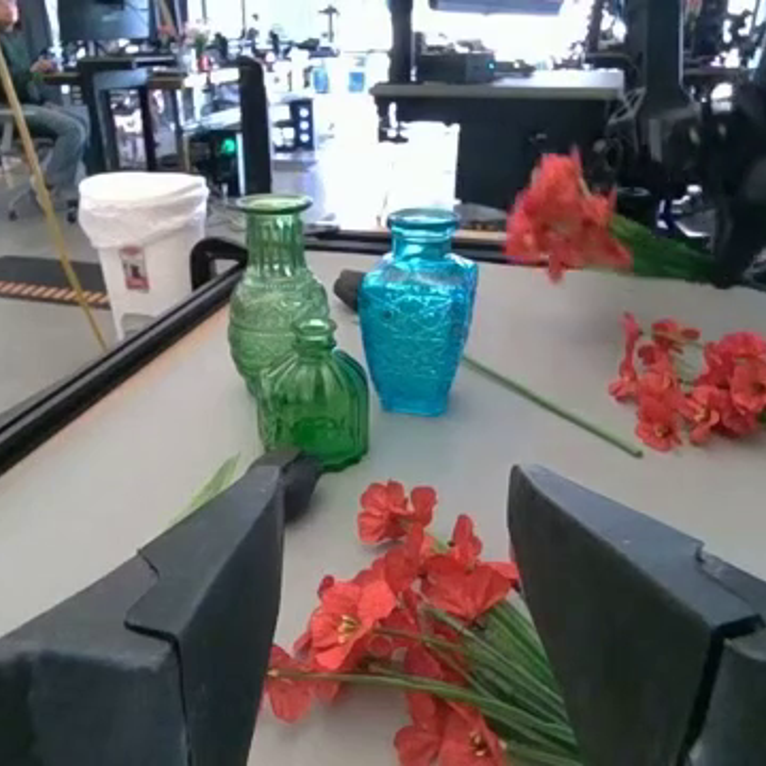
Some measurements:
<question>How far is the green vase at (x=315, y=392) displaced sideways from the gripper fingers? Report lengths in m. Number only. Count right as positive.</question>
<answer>-0.021</answer>
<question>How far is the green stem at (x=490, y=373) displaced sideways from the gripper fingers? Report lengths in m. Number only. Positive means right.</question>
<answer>0.105</answer>
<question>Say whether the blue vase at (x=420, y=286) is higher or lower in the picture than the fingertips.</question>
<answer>higher</answer>
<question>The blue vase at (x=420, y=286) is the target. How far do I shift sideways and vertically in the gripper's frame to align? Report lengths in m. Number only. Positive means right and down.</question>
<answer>0.042, 0.029</answer>
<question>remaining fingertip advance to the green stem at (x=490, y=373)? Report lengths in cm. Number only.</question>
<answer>39.0</answer>
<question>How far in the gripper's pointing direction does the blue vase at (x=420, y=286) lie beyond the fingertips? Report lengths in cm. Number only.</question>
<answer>32.0</answer>
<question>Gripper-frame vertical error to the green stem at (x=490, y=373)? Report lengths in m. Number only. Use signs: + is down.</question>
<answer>0.108</answer>
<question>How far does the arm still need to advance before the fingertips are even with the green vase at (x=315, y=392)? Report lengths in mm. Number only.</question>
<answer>273</answer>
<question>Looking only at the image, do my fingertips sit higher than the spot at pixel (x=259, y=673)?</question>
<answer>yes</answer>
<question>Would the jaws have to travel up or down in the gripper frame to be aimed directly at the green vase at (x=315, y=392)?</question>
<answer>down</answer>
